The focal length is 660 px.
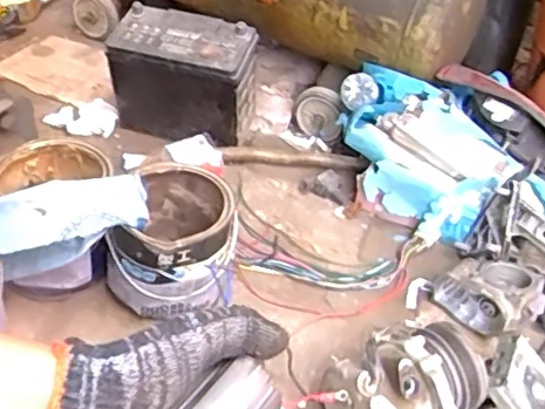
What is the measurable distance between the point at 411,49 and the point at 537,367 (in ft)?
1.75

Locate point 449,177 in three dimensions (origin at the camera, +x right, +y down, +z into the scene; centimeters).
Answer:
(26.9, -4.3, 100.9)

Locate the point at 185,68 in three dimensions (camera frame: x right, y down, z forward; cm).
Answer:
(-14.1, -22.2, 105.9)

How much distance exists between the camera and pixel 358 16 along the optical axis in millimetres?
1111

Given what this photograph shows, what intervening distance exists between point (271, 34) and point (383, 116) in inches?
13.21

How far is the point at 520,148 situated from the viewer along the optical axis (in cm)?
103.9

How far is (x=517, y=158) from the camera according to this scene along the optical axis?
1.04 metres

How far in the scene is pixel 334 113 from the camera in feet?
4.05

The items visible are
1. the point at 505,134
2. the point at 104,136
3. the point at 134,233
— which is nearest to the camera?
the point at 134,233

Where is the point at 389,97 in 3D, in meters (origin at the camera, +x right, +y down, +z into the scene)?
(0.199, -0.182, 1.110)

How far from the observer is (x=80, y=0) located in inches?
57.02

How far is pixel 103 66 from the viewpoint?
1.36m

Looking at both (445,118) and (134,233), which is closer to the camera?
(134,233)

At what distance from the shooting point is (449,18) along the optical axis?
106.0cm

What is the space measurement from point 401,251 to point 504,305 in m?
0.19

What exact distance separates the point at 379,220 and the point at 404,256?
93mm

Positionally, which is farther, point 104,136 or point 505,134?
point 104,136

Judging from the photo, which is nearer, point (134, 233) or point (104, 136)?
point (134, 233)

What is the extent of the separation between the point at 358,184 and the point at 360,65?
252 millimetres

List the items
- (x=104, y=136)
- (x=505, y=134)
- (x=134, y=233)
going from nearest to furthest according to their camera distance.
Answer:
1. (x=134, y=233)
2. (x=505, y=134)
3. (x=104, y=136)

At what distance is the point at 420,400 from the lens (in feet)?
2.35

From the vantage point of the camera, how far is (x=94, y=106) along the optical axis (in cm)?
126.9
